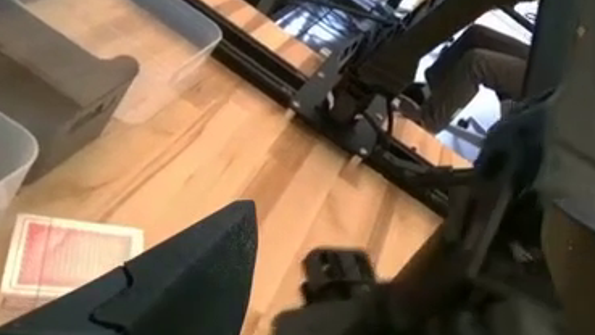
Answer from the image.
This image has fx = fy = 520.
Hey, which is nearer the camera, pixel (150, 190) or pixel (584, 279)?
Pixel (584, 279).
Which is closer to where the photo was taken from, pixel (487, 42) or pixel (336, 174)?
Pixel (336, 174).
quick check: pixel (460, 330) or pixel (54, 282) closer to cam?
Pixel (460, 330).
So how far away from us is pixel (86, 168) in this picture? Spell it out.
Forty-nine centimetres.
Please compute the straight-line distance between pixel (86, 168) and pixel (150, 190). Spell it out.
Six centimetres.
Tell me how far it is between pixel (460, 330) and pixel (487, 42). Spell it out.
Two hundred twenty-three centimetres.
